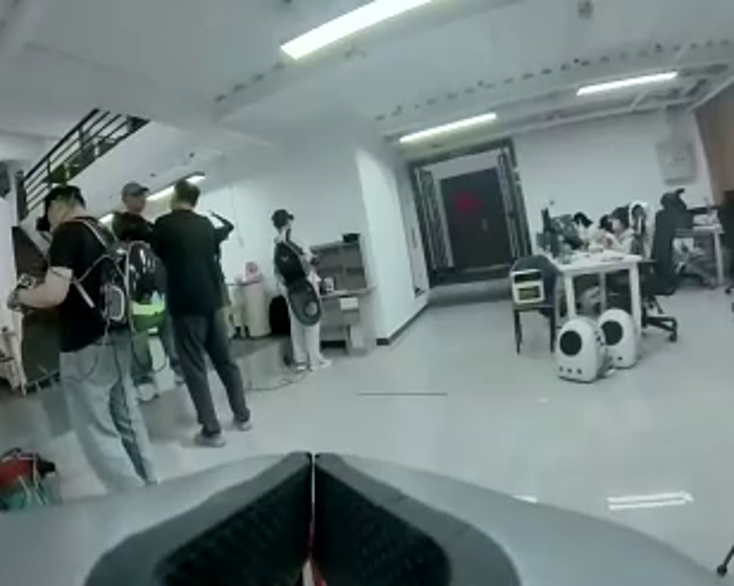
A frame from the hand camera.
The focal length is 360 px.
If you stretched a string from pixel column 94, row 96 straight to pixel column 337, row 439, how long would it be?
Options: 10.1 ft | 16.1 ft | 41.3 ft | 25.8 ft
10.1 ft
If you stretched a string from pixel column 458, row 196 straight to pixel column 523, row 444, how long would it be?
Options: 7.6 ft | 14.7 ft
14.7 ft
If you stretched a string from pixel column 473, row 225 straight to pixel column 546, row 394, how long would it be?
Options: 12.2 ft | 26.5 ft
12.2 ft
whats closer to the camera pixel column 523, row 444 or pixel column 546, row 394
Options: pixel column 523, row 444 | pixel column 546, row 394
pixel column 523, row 444
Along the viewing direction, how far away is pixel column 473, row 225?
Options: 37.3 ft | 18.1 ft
18.1 ft
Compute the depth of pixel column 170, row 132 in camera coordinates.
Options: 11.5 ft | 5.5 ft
11.5 ft
